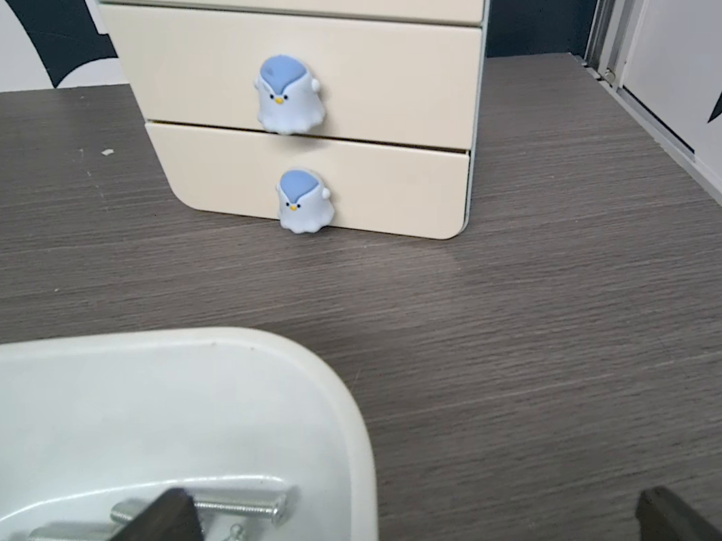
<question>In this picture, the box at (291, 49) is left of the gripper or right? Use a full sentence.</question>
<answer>To line up with the box at (291, 49), the gripper must shift left.</answer>
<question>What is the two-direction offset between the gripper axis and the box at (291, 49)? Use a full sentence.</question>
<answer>Aligning the claw with the box at (291, 49) in the gripper's own frame takes 6.2 cm to the left and 7.1 cm up.</answer>
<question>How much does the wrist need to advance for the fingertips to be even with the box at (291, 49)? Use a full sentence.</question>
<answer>In the gripper's forward direction, the gap from the tips to the box at (291, 49) measures 15.3 cm.</answer>
